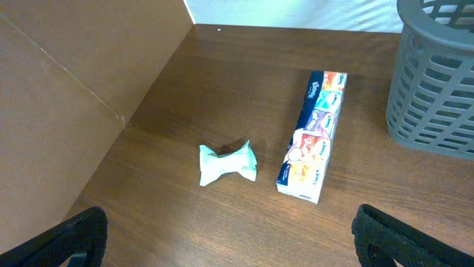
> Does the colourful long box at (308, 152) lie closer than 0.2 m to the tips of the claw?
No
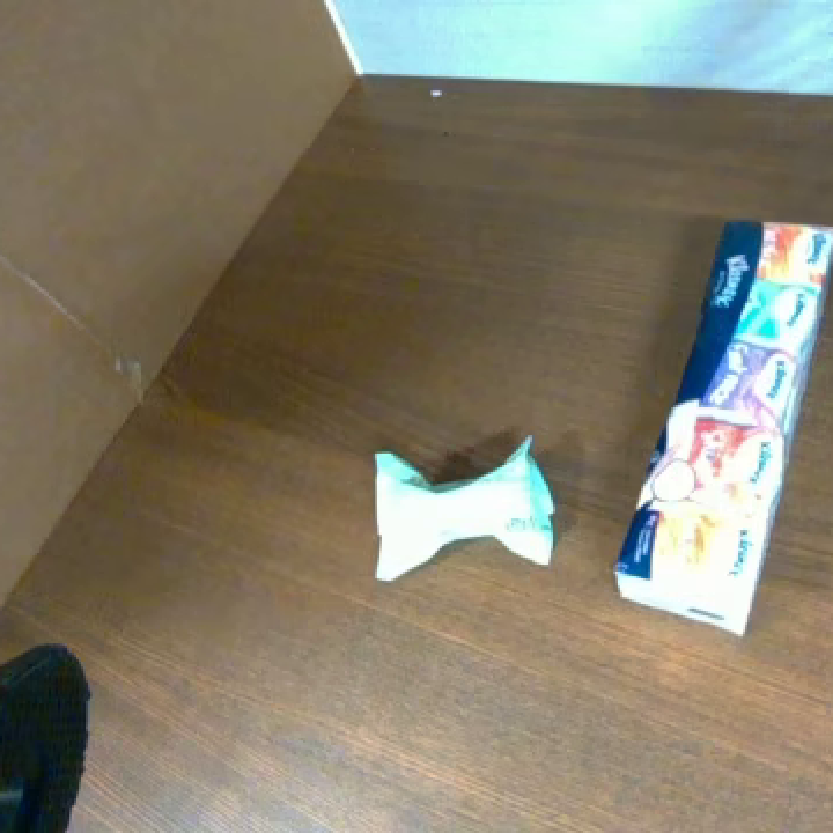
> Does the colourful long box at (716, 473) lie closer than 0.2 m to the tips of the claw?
No
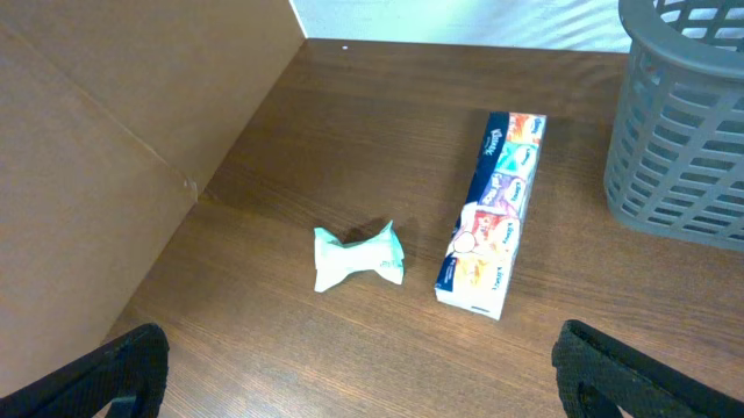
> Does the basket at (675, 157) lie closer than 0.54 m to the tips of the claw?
Yes
